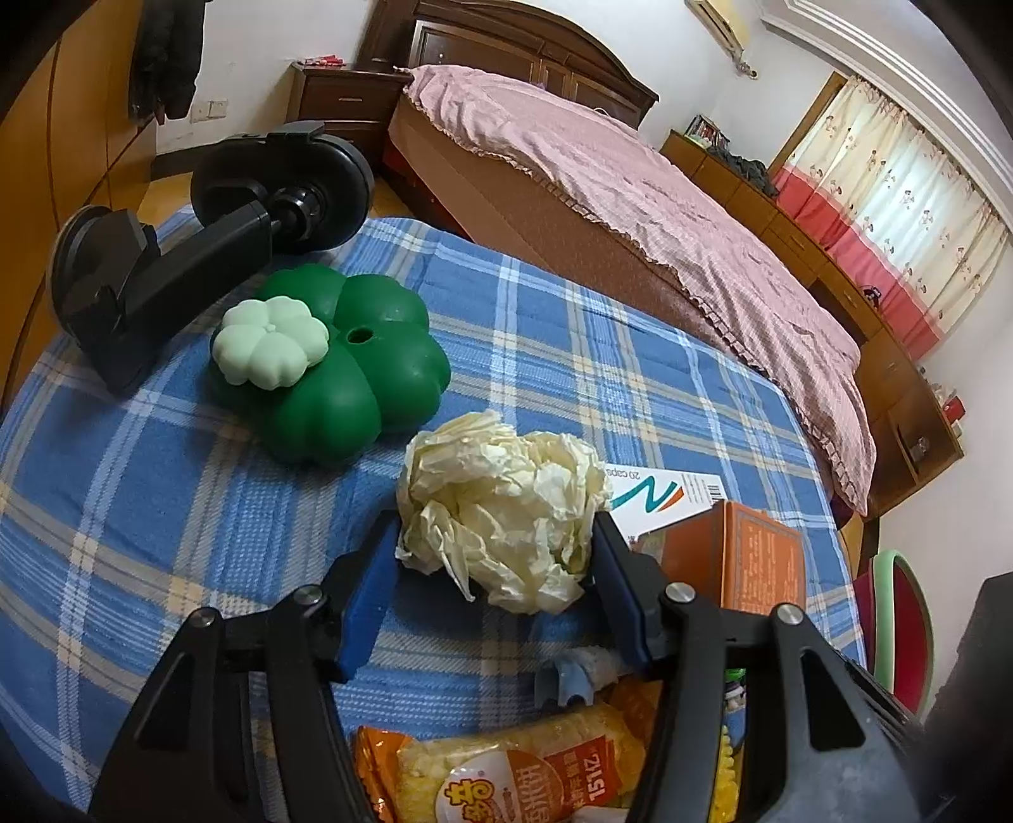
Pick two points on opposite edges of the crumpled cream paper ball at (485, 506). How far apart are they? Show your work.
Physical size ≈ 5.7 cm
Edge pixels: (397, 481), (589, 537)
Size in pixels = √((589 - 397)² + (537 - 481)²) = 200 px
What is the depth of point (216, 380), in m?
0.112
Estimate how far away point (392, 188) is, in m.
1.364
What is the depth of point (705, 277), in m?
0.672
